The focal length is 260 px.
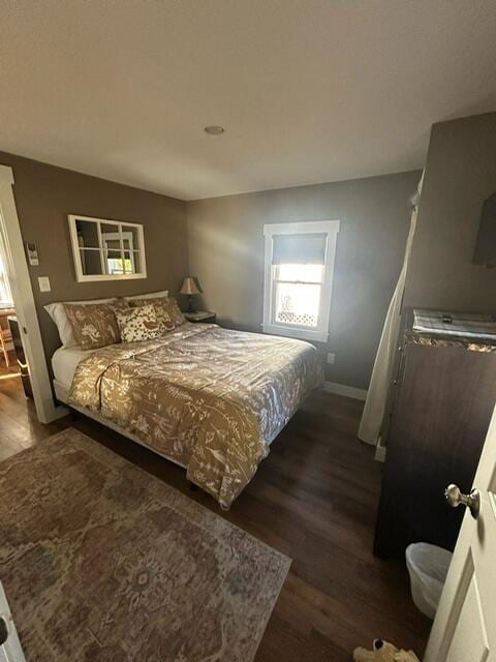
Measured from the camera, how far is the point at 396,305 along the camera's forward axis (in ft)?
6.93

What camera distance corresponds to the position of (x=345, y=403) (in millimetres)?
2955

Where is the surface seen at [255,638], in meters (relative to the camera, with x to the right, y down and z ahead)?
(0.03, 1.27, 1.10)

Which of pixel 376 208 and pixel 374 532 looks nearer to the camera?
pixel 374 532

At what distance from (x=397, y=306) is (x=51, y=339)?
10.3 feet

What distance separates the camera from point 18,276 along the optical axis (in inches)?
89.4

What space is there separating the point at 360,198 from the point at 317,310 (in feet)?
4.14

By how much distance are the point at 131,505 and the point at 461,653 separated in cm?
168

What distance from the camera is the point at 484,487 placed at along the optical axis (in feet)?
2.11

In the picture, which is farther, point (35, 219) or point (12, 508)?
point (35, 219)

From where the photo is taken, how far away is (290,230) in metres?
3.12

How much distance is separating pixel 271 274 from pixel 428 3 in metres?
2.52

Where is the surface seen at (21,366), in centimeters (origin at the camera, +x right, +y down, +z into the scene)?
(-237, 37, 276)

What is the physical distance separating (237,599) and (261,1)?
7.81 feet

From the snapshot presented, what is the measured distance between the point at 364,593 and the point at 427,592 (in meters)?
0.35

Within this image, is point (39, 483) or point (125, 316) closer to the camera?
point (39, 483)

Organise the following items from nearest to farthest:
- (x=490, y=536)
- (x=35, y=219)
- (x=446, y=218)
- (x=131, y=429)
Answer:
1. (x=490, y=536)
2. (x=446, y=218)
3. (x=131, y=429)
4. (x=35, y=219)

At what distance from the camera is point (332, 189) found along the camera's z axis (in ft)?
9.30

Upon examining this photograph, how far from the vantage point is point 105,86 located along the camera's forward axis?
134cm

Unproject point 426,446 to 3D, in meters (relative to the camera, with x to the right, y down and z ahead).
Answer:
(0.80, 0.51, 1.18)

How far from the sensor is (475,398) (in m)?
1.07

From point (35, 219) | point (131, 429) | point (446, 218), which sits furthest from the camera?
point (35, 219)

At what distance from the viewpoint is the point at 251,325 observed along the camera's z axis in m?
3.71
